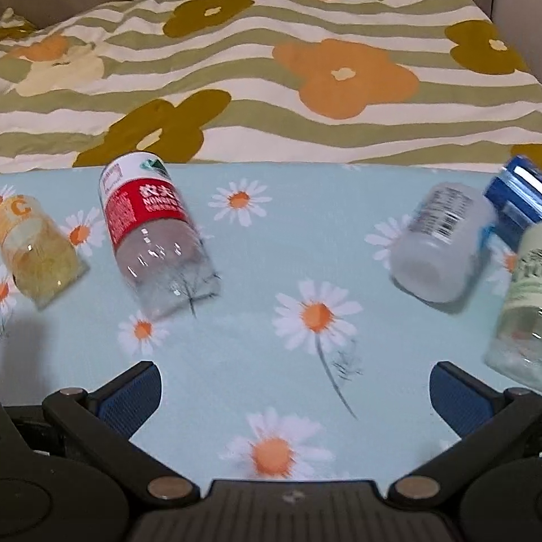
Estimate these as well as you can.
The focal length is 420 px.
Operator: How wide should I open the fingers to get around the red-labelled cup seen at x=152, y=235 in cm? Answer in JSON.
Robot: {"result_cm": 6.0}
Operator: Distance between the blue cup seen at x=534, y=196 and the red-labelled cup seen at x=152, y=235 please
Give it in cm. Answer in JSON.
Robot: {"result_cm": 28.1}
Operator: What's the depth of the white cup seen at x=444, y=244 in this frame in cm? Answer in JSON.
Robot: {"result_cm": 25.7}
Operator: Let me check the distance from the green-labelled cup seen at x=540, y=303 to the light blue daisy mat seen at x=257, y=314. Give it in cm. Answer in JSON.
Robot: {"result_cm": 19.2}
